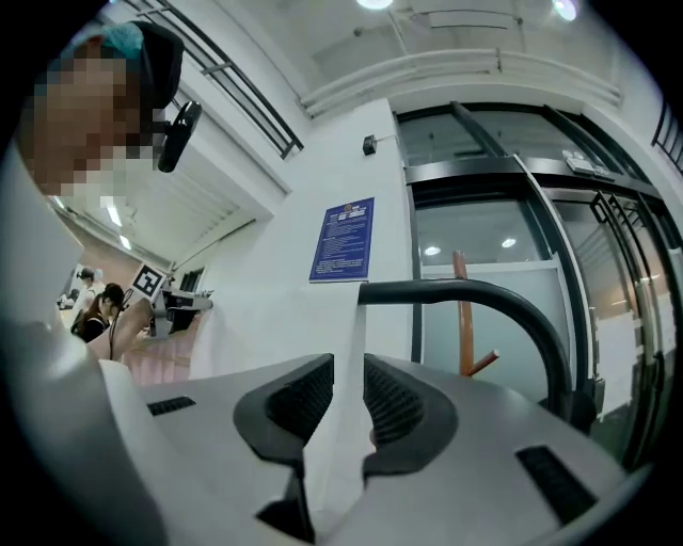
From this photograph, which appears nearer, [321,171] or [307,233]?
[307,233]

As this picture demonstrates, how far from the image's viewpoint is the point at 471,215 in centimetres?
94.2

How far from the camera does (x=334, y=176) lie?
1076mm

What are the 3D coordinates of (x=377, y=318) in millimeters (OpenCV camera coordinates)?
(109, 151, 555)

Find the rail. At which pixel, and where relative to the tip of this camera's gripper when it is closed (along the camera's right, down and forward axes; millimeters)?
(480,293), offset (129, -37, 15)

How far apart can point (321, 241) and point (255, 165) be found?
99.8 cm

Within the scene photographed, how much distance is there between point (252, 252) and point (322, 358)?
139.1 centimetres

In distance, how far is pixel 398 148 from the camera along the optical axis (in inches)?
37.12

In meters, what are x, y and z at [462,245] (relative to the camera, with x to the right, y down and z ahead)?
(0.742, -0.193, 0.893)

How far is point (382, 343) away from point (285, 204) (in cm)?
132.9

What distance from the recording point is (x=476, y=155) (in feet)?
3.690

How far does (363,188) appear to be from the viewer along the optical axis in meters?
0.864

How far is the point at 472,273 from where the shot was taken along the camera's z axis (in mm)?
768

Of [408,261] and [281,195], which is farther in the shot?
[281,195]

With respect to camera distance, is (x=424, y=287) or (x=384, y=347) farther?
(x=384, y=347)

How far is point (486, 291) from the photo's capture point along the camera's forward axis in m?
0.119

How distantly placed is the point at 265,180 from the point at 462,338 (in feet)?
5.351

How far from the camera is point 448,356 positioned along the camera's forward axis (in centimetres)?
67.1
